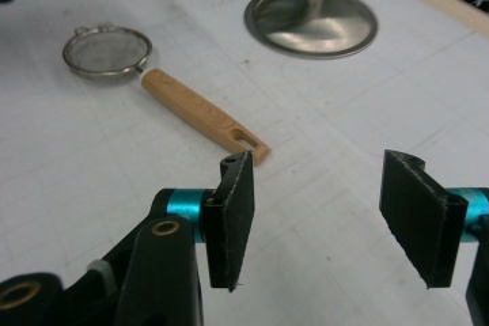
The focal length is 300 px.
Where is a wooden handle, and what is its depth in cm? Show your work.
Pixel: (198, 112)
Opposite edges: (196, 128), (212, 105)
Size in pixels = √((212 − 196)² + (128 − 105)²) = 28 px
True size ≈ 2.1 cm
Depth = focal length × true size ÷ size in pixels = 300 × 2.1 ÷ 28 = 22.5 cm
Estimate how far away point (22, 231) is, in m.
0.18
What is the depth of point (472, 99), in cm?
26.7
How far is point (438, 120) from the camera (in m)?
0.25
